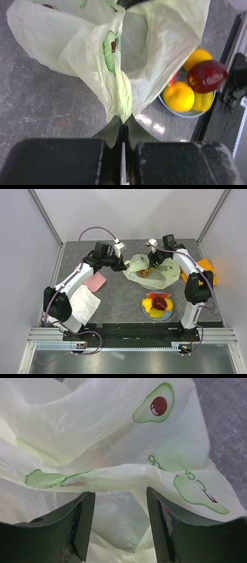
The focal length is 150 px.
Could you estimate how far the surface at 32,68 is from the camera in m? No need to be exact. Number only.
0.31

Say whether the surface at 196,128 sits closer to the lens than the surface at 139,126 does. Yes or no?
no

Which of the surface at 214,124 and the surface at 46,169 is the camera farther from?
surface at 214,124

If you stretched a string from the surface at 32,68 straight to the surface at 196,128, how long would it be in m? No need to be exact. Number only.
0.44

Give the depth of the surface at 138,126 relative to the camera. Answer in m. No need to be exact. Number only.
0.10

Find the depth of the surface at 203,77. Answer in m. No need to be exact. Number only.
0.33

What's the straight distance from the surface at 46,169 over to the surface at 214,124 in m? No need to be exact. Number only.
0.50

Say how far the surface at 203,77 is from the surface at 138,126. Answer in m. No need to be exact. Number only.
0.28

